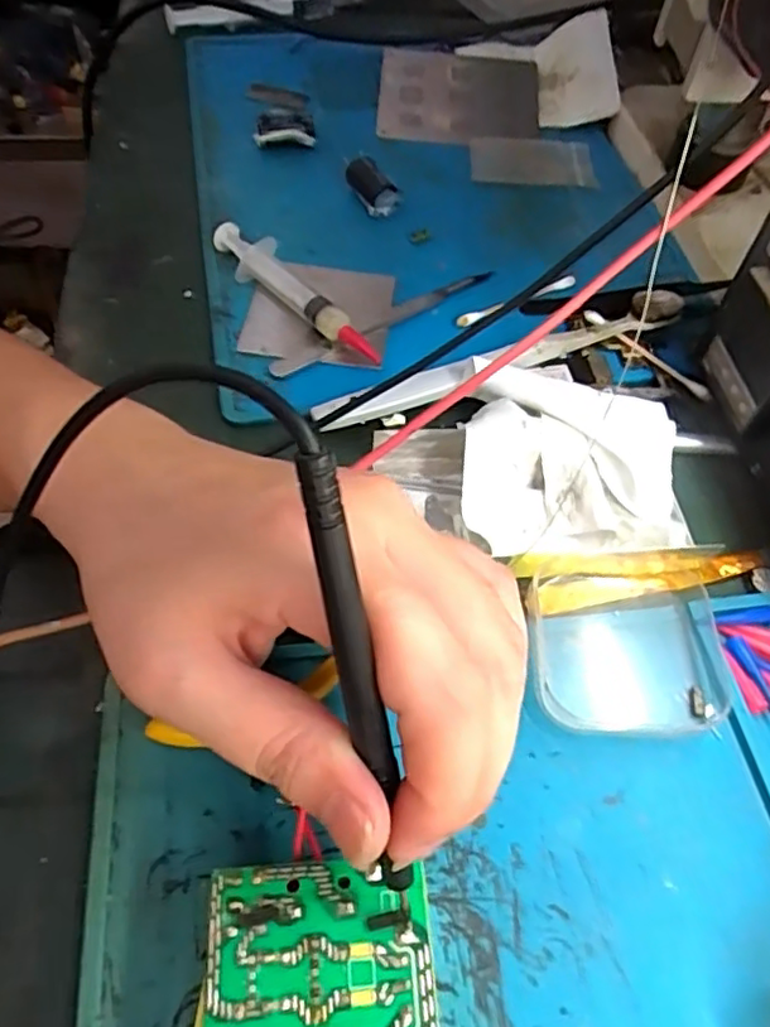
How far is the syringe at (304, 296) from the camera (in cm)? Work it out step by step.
Edges: (214, 231), (380, 358)
True span: about 9.9 cm
Apparent span = sqrt((380 - 214)^2 + (358 - 231)^2) = 209 px
Focal length: about 730 px
Depth = focal length * true span / apparent span = 730 * 9.9 / 209 = 34.6 cm
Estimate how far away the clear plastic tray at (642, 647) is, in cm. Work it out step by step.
Edges: (531, 655), (723, 655)
True span: about 6.8 cm
Apparent span = 723 - 531 = 192 px
Depth = focal length * true span / apparent span = 730 * 6.8 / 192 = 25.9 cm
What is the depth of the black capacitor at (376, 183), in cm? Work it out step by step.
Edges: (352, 159), (392, 213)
True span: about 3.7 cm
Apparent span = sqrt((392 - 352)^2 + (213 - 159)^2) = 67 px
Depth = focal length * true span / apparent span = 730 * 3.7 / 67 = 40.3 cm
